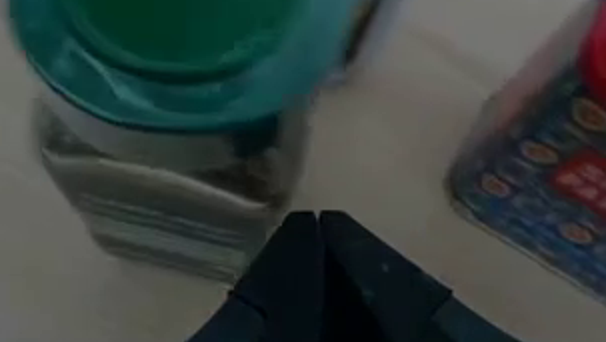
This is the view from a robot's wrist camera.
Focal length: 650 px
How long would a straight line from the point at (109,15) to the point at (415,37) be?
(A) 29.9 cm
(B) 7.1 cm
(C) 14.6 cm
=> C
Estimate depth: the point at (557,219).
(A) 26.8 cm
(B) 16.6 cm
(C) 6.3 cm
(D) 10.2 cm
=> B
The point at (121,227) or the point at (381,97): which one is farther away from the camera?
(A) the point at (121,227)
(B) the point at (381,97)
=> B
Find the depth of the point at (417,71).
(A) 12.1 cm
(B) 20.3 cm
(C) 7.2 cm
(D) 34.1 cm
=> B
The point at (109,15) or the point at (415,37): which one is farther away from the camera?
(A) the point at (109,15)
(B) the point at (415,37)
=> B
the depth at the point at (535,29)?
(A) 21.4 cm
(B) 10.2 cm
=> A
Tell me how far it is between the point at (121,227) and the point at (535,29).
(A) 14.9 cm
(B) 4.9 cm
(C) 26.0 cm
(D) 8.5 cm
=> A
